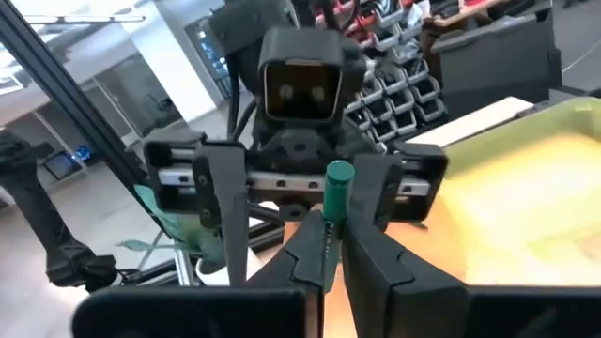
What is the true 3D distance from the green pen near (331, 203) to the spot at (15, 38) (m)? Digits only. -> 0.565
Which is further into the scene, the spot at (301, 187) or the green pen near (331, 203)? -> spot at (301, 187)
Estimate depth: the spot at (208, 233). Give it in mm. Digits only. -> 477
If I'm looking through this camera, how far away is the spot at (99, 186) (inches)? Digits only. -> 204.6
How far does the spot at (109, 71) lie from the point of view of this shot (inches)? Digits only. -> 187.0
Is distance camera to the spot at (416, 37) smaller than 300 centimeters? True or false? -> true
